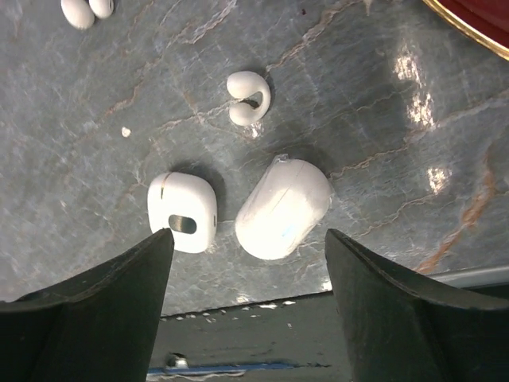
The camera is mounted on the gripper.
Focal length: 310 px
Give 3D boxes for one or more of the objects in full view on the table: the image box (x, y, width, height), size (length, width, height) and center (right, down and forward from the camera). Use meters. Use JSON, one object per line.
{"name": "white computer mouse", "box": [235, 156, 97, 104], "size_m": [0.062, 0.038, 0.025], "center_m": [0.016, 0.009, 0.178]}

